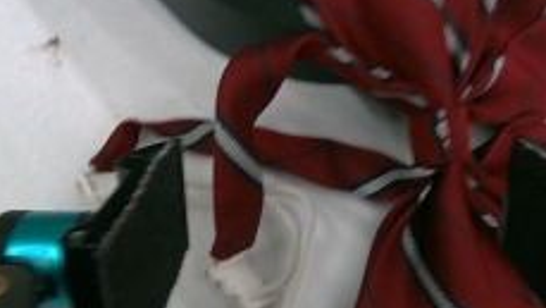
<question>Which is the more distant of pixel column 41, row 263 and pixel column 63, row 185?
a: pixel column 63, row 185
b: pixel column 41, row 263</question>
<answer>a</answer>
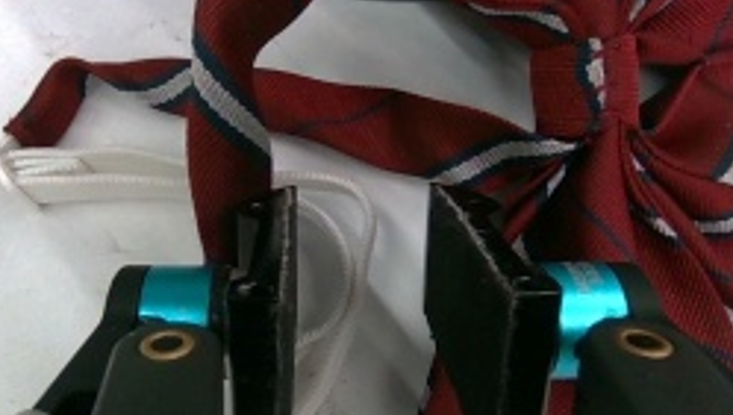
<question>Which is the more distant of pixel column 466, row 63 and pixel column 634, row 1?
a: pixel column 634, row 1
b: pixel column 466, row 63</question>
<answer>b</answer>
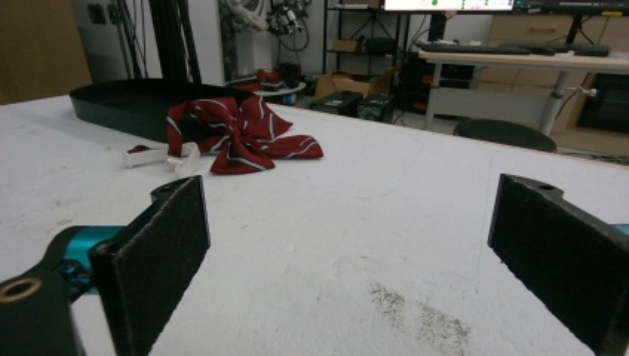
<question>Which is the more distant of pixel column 561, row 163 and pixel column 25, row 217?
a: pixel column 25, row 217
b: pixel column 561, row 163</question>
<answer>b</answer>
